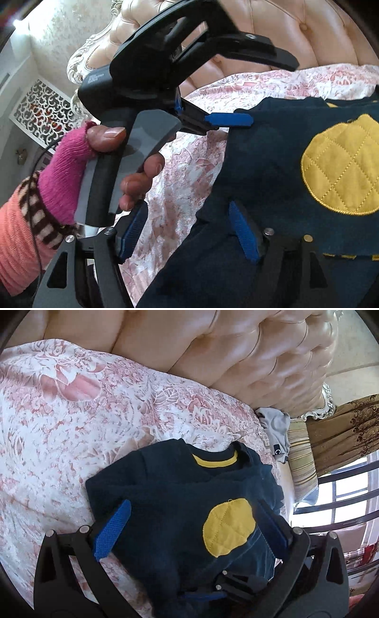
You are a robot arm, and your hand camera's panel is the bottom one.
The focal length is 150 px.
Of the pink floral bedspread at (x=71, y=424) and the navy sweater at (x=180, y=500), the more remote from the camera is the navy sweater.
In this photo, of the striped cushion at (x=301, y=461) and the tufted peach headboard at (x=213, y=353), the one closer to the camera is the tufted peach headboard.
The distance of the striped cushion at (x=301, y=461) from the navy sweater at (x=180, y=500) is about 92.2 cm.
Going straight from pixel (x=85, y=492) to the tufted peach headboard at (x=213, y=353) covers 31.4 cm.
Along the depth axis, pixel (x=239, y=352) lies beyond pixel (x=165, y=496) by 10.5 cm.
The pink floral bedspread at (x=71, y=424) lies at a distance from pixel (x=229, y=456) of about 22.8 cm.
